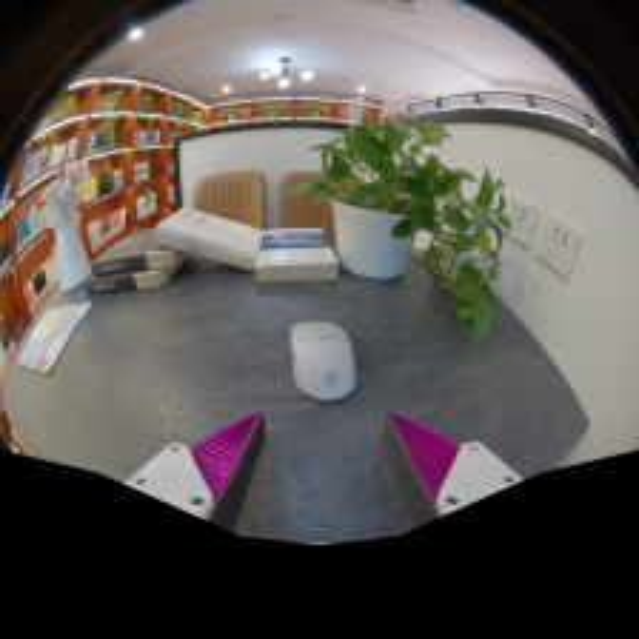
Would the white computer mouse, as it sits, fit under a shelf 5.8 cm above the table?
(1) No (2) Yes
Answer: (2) Yes
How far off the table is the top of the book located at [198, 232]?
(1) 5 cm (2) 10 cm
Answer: (2) 10 cm
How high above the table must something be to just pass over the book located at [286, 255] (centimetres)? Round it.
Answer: 3 cm
